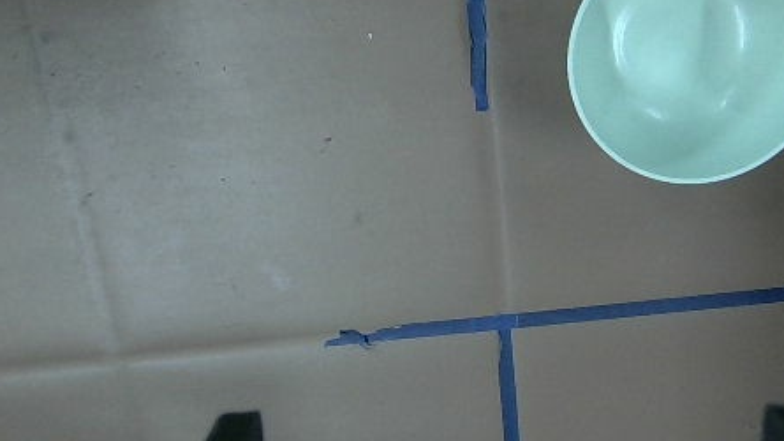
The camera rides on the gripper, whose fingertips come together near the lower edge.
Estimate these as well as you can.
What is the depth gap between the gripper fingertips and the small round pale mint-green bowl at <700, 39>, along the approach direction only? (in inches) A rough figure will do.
Along where the gripper points, the separation between its tips and the small round pale mint-green bowl at <700, 39> is 12 in.
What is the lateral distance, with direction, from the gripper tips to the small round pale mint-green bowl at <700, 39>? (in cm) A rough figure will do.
The lateral move that lines the hand up with the small round pale mint-green bowl at <700, 39> is 13 cm to the right.
